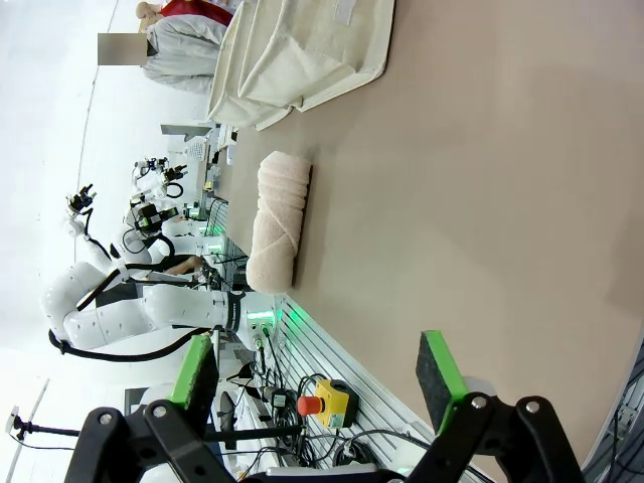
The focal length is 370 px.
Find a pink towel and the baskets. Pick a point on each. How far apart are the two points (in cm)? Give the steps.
Pink towel: pixel (277, 222), depth ≈ 53.7 cm
Baskets: pixel (303, 51), depth ≈ 34.7 cm
Offset in the image plane ≈ 17.6 cm
Depth offset = 53.7 - 34.7 = 19.0 cm
Straight-line distance = √(offset in the image plane² + depth offset²) = √(17.6² + 19.0²) = 25.9 cm
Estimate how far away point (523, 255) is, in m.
0.216
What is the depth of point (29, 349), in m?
3.899
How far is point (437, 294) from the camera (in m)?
0.291
